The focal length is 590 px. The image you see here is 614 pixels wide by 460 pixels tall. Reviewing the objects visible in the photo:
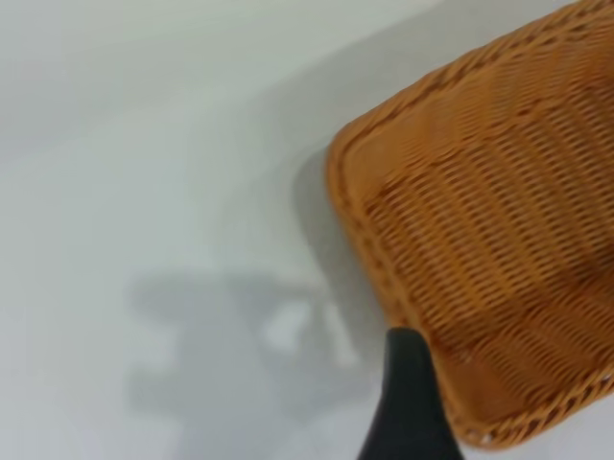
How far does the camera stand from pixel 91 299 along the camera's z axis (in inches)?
15.05

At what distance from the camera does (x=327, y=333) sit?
402 mm

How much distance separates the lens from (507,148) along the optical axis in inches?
16.55

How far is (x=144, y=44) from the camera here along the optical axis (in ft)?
1.326

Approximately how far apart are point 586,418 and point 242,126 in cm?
31.9

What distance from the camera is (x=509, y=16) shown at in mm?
448

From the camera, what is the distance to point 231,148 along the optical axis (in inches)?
15.99

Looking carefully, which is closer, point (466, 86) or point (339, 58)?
point (466, 86)

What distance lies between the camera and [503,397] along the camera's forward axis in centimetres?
34.2

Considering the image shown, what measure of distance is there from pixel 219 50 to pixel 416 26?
146 millimetres

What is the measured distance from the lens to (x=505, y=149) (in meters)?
0.420

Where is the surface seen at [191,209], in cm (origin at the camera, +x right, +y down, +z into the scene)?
(-8.3, -1.9, 39.8)

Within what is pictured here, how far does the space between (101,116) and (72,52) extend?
0.155 ft

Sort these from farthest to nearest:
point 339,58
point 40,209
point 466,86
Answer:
point 339,58 > point 40,209 > point 466,86

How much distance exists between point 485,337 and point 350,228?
0.143 meters

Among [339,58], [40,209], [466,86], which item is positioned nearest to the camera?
[466,86]

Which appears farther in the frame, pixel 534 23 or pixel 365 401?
pixel 365 401

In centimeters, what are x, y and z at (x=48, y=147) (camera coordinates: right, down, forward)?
(-17.3, -5.9, 38.8)

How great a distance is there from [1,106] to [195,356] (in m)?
0.206

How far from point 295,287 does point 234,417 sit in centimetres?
9.4

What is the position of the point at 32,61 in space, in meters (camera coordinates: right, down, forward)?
(-0.186, -0.116, 0.392)

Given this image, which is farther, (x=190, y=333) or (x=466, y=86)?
(x=190, y=333)

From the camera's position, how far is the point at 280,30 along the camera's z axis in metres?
0.419
